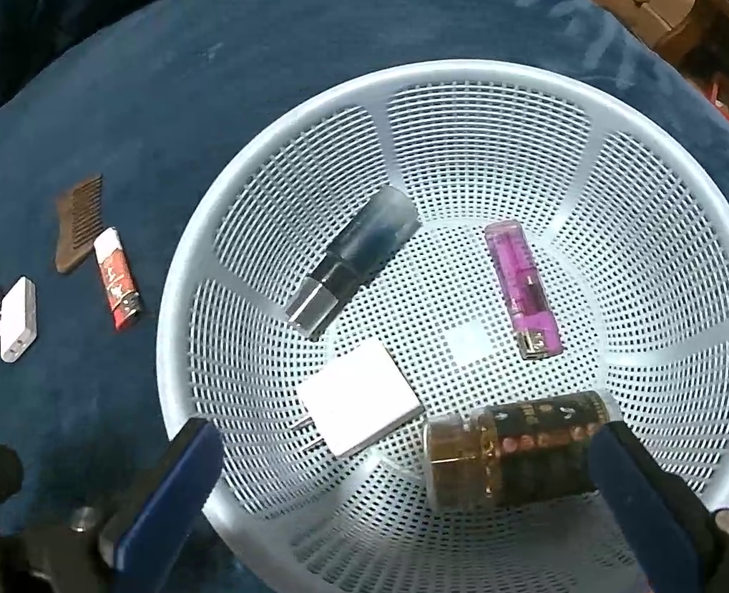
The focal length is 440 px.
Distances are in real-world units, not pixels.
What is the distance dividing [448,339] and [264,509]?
0.123m

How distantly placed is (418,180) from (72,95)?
0.477 meters

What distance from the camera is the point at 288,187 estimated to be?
0.221 m

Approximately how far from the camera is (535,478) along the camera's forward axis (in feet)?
0.490

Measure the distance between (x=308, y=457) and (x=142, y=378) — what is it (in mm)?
120

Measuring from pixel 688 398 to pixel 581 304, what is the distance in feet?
0.262

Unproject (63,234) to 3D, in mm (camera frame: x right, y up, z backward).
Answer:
(-257, 54, -308)

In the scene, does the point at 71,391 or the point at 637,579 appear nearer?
the point at 637,579

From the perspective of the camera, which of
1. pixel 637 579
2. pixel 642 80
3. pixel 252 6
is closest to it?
pixel 637 579

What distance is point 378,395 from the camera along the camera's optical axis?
19.1 cm

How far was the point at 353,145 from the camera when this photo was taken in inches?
8.96

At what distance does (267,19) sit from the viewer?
405 mm

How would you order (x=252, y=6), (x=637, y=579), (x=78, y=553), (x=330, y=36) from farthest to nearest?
(x=252, y=6)
(x=330, y=36)
(x=637, y=579)
(x=78, y=553)

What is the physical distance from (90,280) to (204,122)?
0.524 ft

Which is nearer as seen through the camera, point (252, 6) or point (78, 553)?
point (78, 553)

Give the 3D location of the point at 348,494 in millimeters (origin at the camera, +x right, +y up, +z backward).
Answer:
(-9, -94, -195)

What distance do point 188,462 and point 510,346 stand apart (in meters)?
0.170

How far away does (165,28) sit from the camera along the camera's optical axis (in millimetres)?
448

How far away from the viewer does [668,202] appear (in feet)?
0.565

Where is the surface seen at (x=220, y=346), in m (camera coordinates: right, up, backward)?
(-0.066, -0.023, -0.192)

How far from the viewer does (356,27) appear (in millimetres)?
366

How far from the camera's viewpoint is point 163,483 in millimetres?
79

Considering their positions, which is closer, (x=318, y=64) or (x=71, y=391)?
(x=71, y=391)
